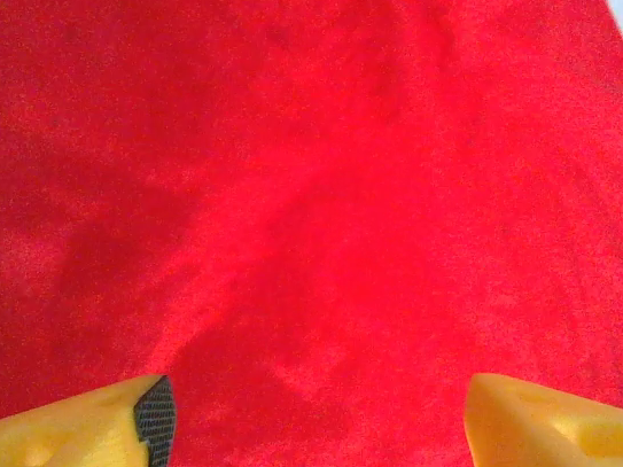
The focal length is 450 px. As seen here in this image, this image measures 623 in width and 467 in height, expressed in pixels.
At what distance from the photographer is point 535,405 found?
0.075 meters

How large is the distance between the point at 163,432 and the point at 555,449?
0.070 metres

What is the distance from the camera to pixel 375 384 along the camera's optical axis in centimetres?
20.2

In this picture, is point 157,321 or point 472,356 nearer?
point 157,321

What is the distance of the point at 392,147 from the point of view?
0.203m

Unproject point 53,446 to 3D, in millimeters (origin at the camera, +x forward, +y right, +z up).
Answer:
(73, -42, -35)

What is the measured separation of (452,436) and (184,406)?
14.6 centimetres

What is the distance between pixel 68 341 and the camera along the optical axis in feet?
0.443

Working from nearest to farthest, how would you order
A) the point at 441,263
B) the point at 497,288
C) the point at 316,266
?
the point at 316,266 < the point at 441,263 < the point at 497,288

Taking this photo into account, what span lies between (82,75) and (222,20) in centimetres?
5.2

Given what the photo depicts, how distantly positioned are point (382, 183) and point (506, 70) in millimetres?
108

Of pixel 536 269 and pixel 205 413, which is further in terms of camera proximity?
pixel 536 269

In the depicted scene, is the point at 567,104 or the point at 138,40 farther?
the point at 567,104

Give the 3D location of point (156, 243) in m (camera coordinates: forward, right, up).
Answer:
(0.148, -0.051, -0.003)

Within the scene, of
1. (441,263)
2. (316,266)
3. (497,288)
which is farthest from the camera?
(497,288)

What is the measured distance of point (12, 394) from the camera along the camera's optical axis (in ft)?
0.418

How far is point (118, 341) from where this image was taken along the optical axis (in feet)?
0.469

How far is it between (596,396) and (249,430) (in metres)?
0.263

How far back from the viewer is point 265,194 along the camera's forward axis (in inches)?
6.67

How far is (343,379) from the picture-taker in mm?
192

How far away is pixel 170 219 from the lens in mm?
150

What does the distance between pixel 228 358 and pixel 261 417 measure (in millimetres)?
28

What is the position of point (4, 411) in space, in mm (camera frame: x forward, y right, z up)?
(127, -87, -50)
